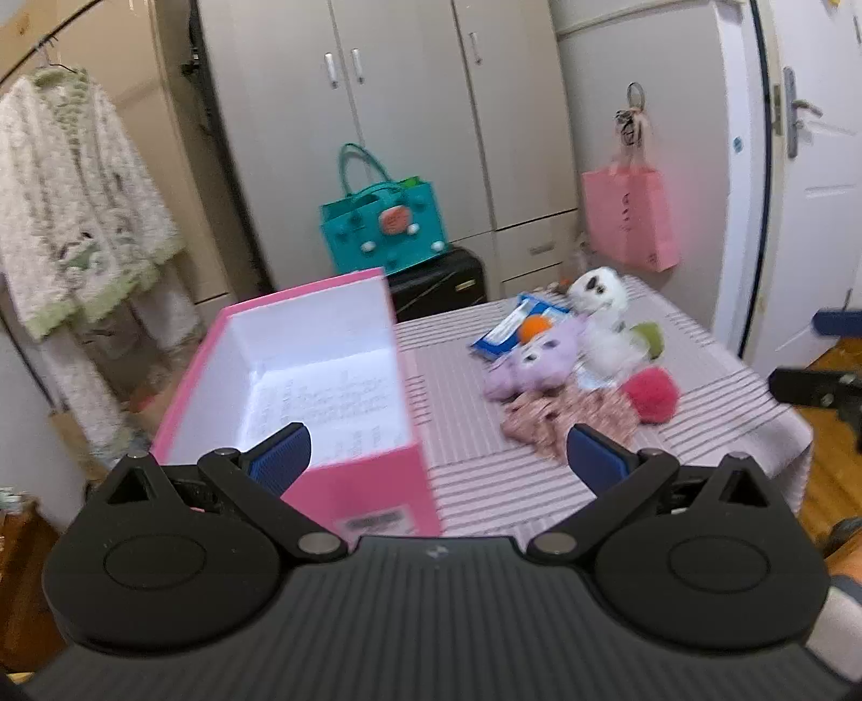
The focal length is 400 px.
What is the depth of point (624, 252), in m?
1.017
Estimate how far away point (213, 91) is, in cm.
78.9
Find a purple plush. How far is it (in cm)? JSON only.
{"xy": [540, 366], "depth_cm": 34.1}
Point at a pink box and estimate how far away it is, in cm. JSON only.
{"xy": [310, 354], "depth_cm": 47.9}
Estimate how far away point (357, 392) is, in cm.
43.3
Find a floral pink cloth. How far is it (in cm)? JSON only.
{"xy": [540, 419], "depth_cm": 31.1}
